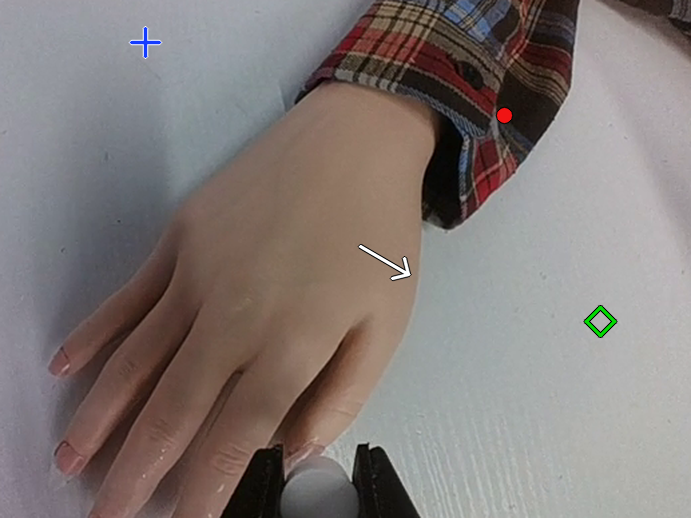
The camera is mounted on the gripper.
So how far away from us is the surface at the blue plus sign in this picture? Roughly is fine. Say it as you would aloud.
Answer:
Eighteen centimetres.
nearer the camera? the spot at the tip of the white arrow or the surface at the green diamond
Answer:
The spot at the tip of the white arrow.
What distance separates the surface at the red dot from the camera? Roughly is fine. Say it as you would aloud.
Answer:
Twenty centimetres.
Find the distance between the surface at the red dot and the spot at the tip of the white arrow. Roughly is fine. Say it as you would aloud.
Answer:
Eleven centimetres.
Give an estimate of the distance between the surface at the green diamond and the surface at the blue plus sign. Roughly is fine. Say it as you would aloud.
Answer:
Twenty-six centimetres.
